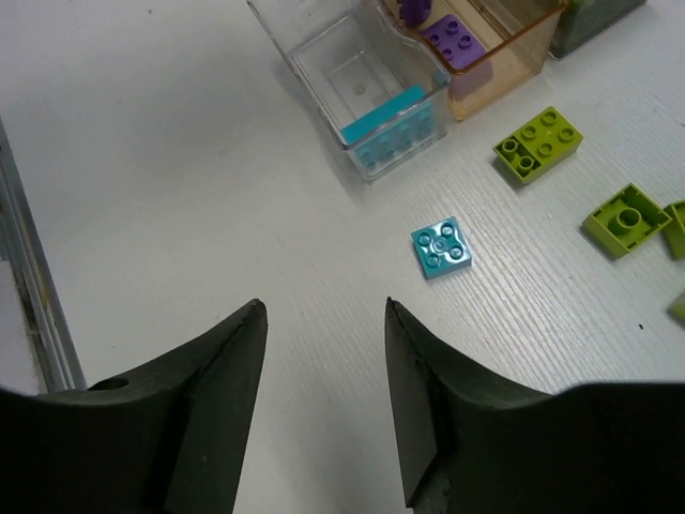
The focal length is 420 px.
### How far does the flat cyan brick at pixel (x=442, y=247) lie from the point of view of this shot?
0.280 m or so.

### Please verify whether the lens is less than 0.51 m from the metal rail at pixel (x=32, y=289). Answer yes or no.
yes

